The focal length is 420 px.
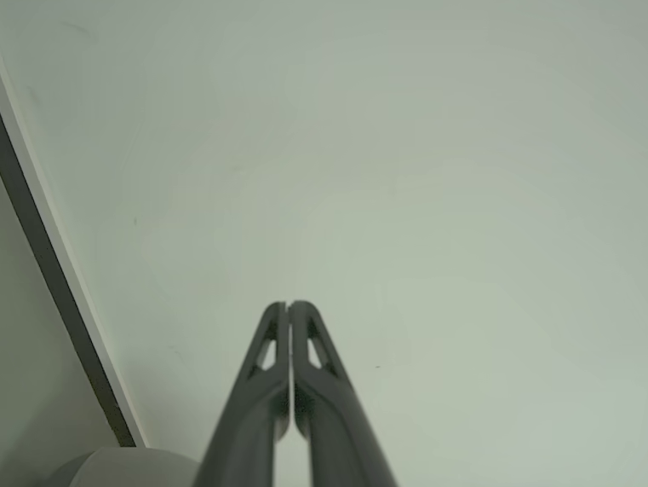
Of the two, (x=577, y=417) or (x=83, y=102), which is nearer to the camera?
(x=83, y=102)

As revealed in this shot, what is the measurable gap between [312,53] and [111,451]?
70.0 cm

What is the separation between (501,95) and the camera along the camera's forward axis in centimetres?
60.8

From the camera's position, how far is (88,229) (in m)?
0.669

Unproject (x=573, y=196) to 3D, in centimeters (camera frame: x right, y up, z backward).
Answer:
(37.7, 7.0, -67.3)

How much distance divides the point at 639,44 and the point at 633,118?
96 millimetres

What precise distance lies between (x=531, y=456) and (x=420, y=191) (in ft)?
2.337

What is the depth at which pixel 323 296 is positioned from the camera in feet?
2.429

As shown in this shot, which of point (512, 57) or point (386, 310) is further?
point (386, 310)

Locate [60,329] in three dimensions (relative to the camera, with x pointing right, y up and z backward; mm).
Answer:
(-508, -164, -741)

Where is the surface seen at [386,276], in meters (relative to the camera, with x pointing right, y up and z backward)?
(0.106, -0.058, -0.729)

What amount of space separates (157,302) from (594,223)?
744mm

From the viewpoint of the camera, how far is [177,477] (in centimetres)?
60.6

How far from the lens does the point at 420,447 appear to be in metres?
0.929

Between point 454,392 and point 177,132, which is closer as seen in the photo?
point 177,132

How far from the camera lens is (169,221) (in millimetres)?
669

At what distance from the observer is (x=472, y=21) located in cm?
56.8

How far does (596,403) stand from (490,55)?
0.728 meters

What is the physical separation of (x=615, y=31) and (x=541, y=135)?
144mm

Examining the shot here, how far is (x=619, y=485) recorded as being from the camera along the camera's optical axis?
1001 millimetres

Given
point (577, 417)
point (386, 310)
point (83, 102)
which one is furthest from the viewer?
point (577, 417)

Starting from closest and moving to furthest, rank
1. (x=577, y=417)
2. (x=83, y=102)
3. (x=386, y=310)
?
(x=83, y=102), (x=386, y=310), (x=577, y=417)

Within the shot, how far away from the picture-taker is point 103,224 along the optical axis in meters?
0.666
